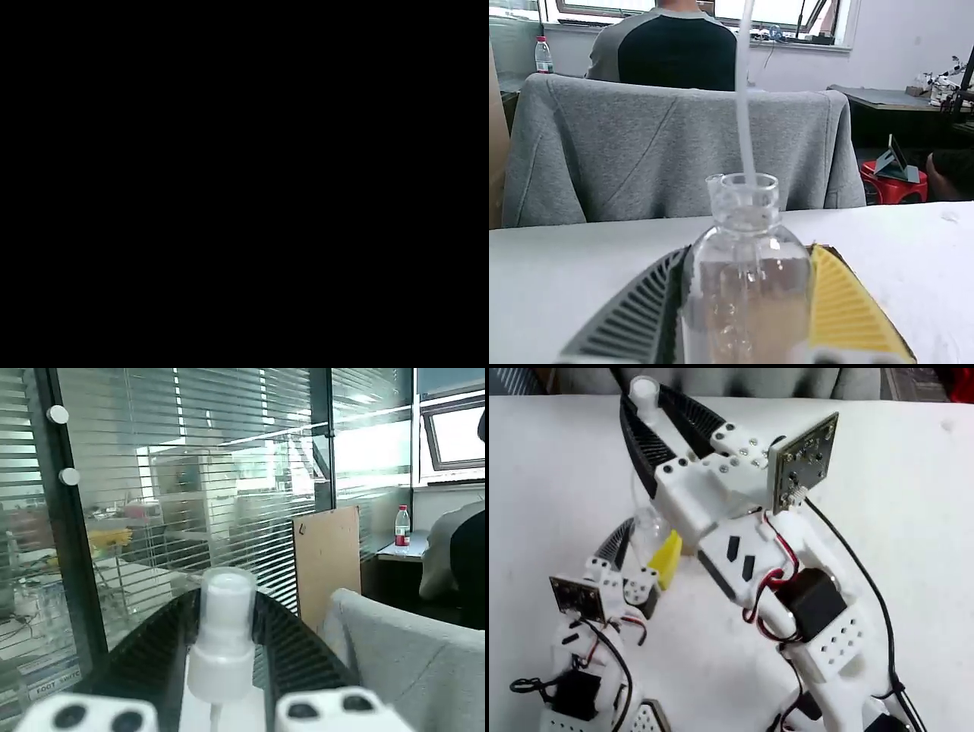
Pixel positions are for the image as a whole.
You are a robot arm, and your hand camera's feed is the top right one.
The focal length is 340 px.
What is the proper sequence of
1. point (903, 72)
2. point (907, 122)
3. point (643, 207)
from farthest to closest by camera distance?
1. point (903, 72)
2. point (907, 122)
3. point (643, 207)

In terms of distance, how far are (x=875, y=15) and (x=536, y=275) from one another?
2.38m

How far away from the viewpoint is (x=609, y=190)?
504 millimetres

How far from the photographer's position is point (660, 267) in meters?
0.10

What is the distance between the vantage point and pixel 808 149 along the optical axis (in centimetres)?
54.0

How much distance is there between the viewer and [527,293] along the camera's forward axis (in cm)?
37.4

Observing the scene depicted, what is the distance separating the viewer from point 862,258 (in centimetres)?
43.4

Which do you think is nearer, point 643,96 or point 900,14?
point 643,96

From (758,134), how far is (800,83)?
6.337 ft

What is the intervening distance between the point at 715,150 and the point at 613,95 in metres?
0.15

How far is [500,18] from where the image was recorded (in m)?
1.30

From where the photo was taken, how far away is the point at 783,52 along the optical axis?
2.20m

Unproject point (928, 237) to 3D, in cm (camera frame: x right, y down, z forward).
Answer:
(27.4, 7.6, 48.1)

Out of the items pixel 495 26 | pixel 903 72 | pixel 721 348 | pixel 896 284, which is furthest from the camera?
pixel 903 72

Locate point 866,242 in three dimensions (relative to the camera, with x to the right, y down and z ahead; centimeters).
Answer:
(18.3, 8.1, 47.0)

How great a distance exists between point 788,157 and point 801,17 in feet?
6.46

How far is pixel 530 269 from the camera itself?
1.359 ft

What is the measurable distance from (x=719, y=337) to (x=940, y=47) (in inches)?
106.71

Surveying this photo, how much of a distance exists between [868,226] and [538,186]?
0.48 m

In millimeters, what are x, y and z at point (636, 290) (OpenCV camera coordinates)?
(-26, 29, 94)

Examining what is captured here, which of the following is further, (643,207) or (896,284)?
(643,207)

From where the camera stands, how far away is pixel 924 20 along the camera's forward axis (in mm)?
2181

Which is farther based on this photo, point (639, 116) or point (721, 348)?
point (639, 116)
